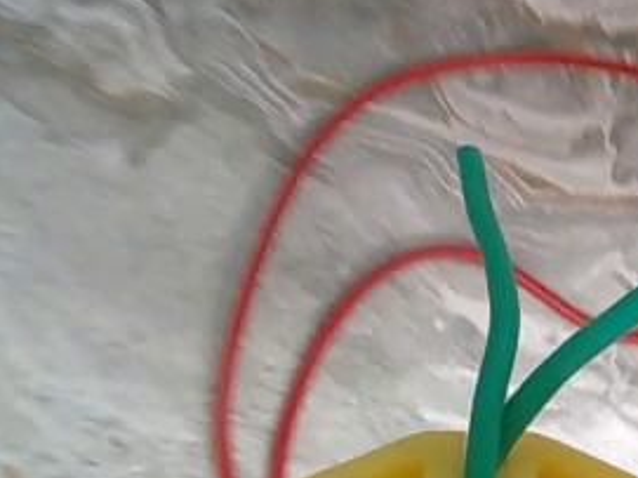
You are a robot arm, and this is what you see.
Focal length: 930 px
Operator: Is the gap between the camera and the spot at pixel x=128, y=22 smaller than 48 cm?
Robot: yes
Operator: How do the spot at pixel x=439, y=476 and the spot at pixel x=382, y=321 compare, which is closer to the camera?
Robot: the spot at pixel x=439, y=476
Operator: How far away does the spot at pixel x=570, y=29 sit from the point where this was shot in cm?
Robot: about 21.5 cm
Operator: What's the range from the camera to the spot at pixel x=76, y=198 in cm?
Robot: about 19.2 cm
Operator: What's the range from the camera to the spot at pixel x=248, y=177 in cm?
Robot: about 19.9 cm
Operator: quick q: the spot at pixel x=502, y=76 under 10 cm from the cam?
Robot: no
